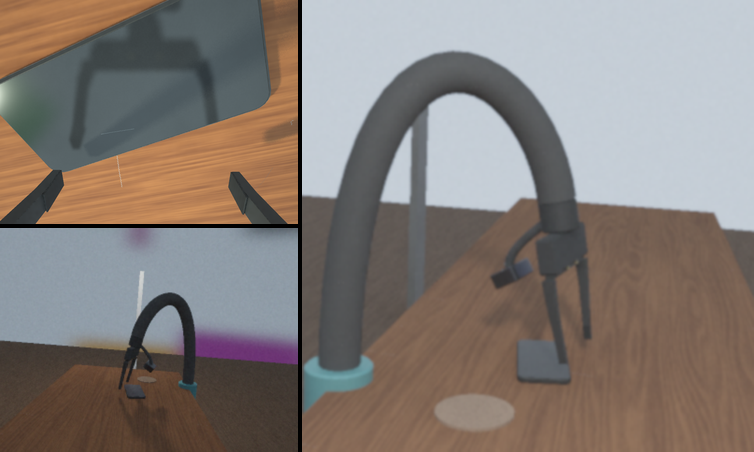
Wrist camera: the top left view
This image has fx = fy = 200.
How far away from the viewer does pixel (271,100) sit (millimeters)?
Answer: 125 mm
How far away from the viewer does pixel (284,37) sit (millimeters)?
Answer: 106 mm
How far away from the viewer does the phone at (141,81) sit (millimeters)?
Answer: 110 mm
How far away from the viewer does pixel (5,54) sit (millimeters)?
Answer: 110 mm
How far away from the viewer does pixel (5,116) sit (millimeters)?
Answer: 121 mm
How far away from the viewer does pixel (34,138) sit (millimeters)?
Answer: 130 mm
